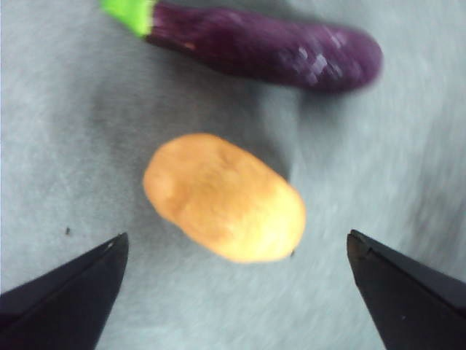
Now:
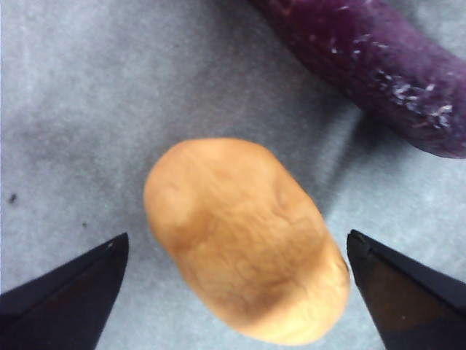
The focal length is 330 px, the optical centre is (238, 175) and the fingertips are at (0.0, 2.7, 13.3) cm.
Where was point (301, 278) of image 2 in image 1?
[259, 204]
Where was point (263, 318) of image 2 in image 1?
[245, 239]
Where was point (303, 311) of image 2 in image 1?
[271, 226]
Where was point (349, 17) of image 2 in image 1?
[227, 32]
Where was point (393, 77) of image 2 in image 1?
[274, 54]
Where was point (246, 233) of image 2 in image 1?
[211, 187]
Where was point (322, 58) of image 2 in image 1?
[226, 63]
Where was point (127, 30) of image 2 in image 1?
[101, 97]
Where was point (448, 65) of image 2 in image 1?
[305, 30]
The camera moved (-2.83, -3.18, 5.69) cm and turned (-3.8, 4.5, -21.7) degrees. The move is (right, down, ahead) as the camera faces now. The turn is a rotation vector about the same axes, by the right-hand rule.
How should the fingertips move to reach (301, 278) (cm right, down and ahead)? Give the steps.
Same point in image 1: (259, 204)
Lens distortion: small
Corrected for the turn = (259, 204) rotated by (3.8, -4.5, 21.7) degrees = (226, 183)
Parallax in y = 183 - 278 = -95 px
Pixels from centre = 183 - 175 = 8 px
Depth = (focal length * move down - pixels from centre * move ahead) / parallax = (330 * (-3.18) - 8 * 5.69) / (-95) = (-1049.4 - 45.52) / (-95) = -1094.92 / (-95) = 11.5 cm
Right of the camera = (x - centre x) * depth / focal length = (301 - 238) * 11.5 / 330 = 2.2 cm
Down from the camera = (y - centre y) * depth / focal length = (278 - 175) * 11.5 / 330 = 3.6 cm
From the fingertips = (right, down, depth) - fingertips = (2.2, 3.6, 11.5) - (0.0, 2.7, 13.3) = (2.2, 0.9, -1.8) cm
Between the fingers? maybe
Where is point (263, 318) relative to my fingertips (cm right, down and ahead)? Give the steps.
Same point in image 1: (245, 239)
Lens distortion: small
Corrected for the turn = (245, 239) rotated by (3.8, -4.5, 21.7) degrees = (200, 210)
Parallax in y = 210 - 318 = -108 px
Pixels from centre = 210 - 175 = 35 px
Depth = (focal length * move down - pixels from centre * move ahead) / parallax = (330 * (-3.18) - 35 * 5.69) / (-108) = (-1049.4 - 199.15) / (-108) = -1248.55 / (-108) = 11.6 cm
Right of the camera = (x - centre x) * depth / focal length = (263 - 238) * 11.6 / 330 = 0.9 cm
Down from the camera = (y - centre y) * depth / focal length = (318 - 175) * 11.6 / 330 = 5.0 cm
From the fingertips = (right, down, depth) - fingertips = (0.9, 5.0, 11.6) - (0.0, 2.7, 13.3) = (0.9, 2.3, -1.7) cm
Between the fingers? maybe
